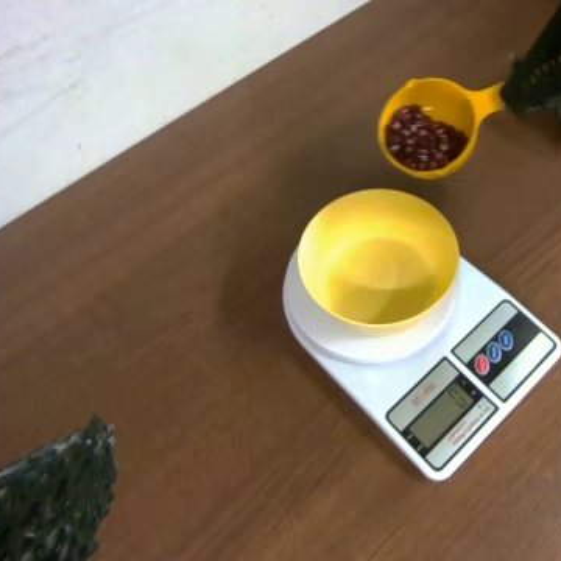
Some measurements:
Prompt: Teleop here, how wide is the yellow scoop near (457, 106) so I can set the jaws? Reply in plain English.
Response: From the image, the width of the yellow scoop near (457, 106) is estimated at 6.5 cm.

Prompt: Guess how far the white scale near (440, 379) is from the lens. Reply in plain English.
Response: From the viewpoint of this photo, the white scale near (440, 379) is 39.0 cm away.

